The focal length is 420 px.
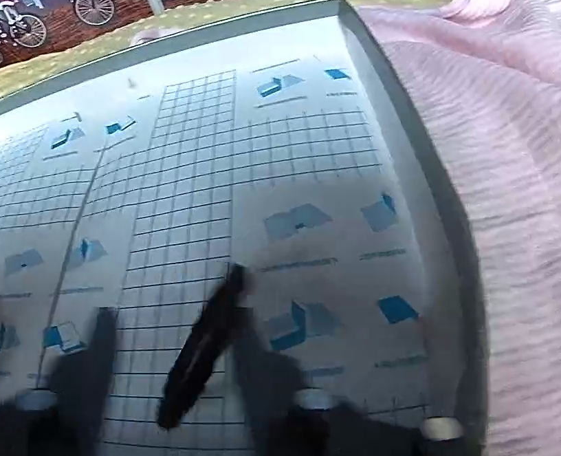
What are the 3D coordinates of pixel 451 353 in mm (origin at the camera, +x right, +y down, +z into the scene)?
(55, 38, 121)

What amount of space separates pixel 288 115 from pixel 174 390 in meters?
0.148

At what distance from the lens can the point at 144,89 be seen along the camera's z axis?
0.871 ft

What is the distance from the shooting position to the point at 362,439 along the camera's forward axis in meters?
0.073

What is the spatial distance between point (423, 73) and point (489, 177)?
7.4 cm

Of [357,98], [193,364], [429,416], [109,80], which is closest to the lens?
[429,416]

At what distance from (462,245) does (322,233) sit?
6.4 cm

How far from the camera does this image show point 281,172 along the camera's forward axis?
0.198m

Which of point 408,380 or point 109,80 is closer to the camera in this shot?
point 408,380

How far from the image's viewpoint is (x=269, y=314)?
156mm

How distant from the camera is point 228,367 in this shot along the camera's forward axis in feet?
0.484

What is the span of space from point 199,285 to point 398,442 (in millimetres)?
114

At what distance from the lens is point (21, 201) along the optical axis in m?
0.227

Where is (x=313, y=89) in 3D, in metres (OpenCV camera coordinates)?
(0.021, -0.077, 0.229)

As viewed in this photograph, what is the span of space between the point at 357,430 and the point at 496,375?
0.249 feet

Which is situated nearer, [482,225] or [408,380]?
[408,380]

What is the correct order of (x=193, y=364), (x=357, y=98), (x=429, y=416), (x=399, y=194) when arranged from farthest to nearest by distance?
1. (x=357, y=98)
2. (x=399, y=194)
3. (x=193, y=364)
4. (x=429, y=416)

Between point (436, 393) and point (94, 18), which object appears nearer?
point (436, 393)

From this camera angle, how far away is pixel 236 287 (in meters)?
0.164

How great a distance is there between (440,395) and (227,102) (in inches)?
7.45

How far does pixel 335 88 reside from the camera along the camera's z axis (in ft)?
0.744

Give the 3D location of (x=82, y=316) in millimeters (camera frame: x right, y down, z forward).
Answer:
(-87, 41, 171)

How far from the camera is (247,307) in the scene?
6.28 inches
